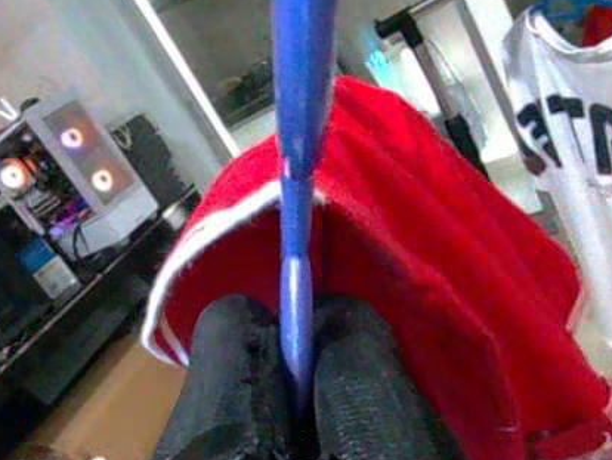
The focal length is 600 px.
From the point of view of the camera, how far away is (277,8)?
0.066 metres

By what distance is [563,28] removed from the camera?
2.476 ft

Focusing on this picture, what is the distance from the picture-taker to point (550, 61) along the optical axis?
75.0 cm

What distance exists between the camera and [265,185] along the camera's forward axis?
0.088 m

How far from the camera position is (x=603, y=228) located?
2.750ft

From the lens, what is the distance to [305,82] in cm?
6.9

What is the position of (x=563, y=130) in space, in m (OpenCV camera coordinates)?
(0.325, -0.124, 0.795)

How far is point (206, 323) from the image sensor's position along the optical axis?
0.084m

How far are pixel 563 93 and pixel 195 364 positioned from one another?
778 millimetres

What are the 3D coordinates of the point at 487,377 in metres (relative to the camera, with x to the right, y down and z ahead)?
(0.032, 0.026, 0.107)

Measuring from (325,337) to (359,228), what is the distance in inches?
0.91

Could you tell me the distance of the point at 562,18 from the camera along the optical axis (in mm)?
733

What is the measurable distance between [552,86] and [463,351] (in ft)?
2.443

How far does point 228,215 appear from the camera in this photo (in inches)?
3.44

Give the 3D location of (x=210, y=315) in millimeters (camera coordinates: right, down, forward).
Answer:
(-14, 12, 85)
